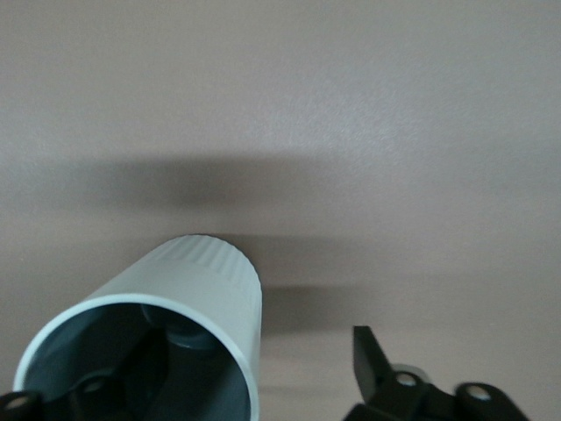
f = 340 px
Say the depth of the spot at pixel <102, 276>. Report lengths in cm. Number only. 20.1
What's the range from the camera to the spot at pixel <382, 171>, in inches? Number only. 7.6
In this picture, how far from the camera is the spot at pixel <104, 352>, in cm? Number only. 16.3
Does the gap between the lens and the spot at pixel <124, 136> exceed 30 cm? no
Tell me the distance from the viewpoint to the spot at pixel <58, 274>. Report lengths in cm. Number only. 20.0
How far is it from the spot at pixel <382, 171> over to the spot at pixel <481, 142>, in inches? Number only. 2.3
